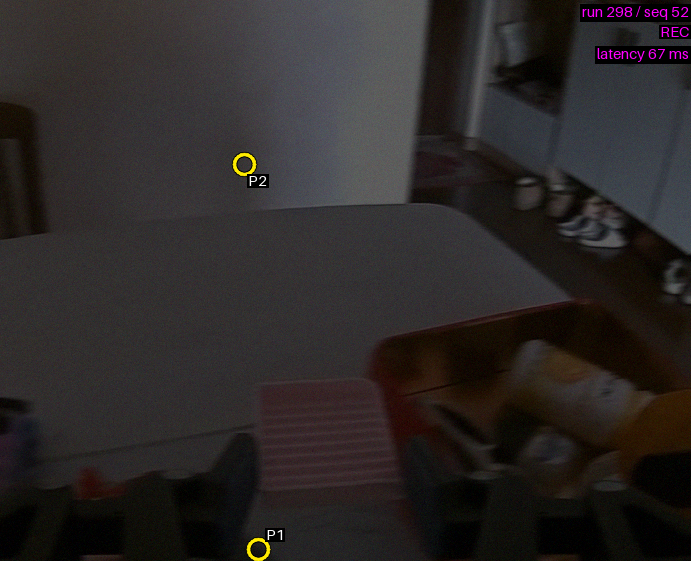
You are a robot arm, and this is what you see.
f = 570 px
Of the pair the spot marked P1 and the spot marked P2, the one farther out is the spot marked P2.
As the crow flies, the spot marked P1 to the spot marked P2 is 104.9 centimetres.
